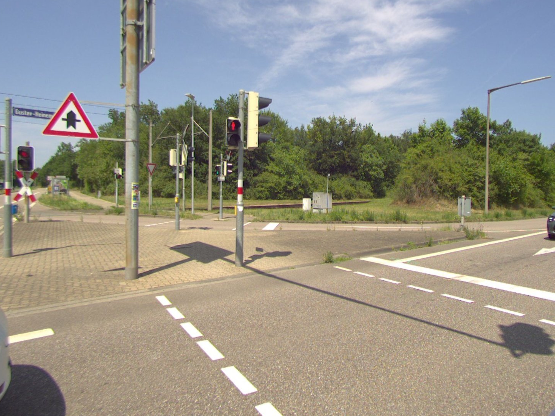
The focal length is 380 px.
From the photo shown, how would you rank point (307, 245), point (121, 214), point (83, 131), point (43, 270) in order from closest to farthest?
point (83, 131) → point (43, 270) → point (307, 245) → point (121, 214)

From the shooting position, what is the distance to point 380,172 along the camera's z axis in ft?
205

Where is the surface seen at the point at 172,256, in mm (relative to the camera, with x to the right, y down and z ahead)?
(-2441, 1083, 8947)

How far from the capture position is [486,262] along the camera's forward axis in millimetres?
8626

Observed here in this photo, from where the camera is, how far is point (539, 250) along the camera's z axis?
1062cm

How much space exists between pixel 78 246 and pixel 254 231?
627 centimetres

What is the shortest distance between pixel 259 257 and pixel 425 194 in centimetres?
2985

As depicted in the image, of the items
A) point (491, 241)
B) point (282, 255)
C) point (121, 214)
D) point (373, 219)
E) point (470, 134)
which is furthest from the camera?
point (470, 134)

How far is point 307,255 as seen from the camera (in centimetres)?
931

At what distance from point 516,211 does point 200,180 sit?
34.6 meters

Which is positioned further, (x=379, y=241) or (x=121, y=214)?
(x=121, y=214)

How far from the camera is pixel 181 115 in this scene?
4945cm

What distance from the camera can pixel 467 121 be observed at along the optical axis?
39.1 meters

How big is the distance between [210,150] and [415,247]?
3907 centimetres

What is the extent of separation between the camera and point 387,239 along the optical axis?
12.3m

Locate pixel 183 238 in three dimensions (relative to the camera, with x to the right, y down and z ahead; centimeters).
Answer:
(-297, 93, 1212)

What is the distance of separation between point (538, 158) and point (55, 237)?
45.8 metres

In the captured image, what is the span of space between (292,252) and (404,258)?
8.98 ft

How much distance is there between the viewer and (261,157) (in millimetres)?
51558

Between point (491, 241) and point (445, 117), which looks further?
point (445, 117)

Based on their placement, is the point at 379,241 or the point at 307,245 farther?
the point at 379,241

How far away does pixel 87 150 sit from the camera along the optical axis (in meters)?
68.0

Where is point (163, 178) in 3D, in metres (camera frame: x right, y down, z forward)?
(-13.82, -3.44, 46.18)
